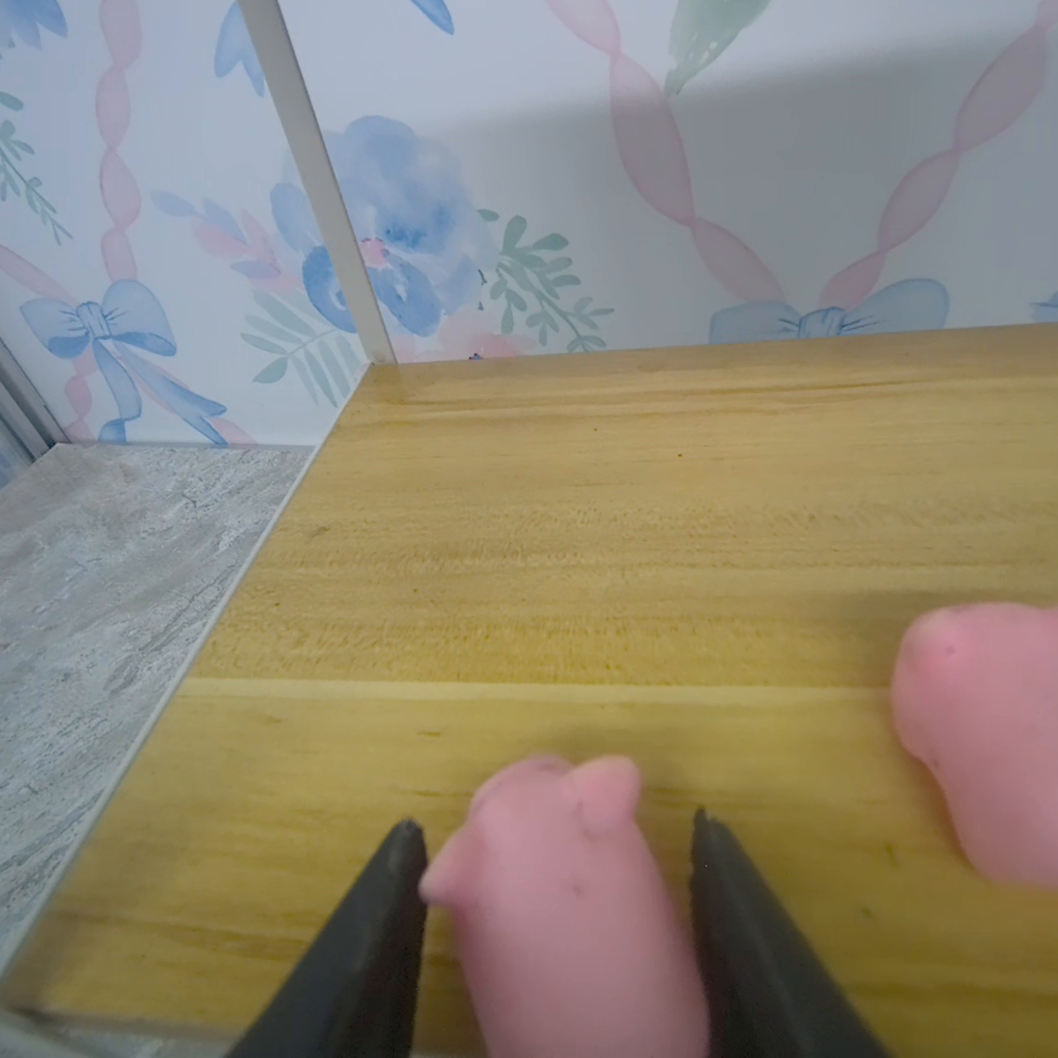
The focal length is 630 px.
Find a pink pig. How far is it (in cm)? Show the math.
Position in the image: (562, 907)
Endpoints: (457, 955), (667, 892)
Size in pixels = √((667 − 457)² + (955 − 892)²) = 219 px
Physical size ≈ 2.9 cm
Depth = focal length × physical size ÷ size in pixels = 630 × 2.9 ÷ 219 = 8.3 cm
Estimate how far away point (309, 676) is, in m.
0.14
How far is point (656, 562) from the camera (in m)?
0.16
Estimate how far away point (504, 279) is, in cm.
43.2
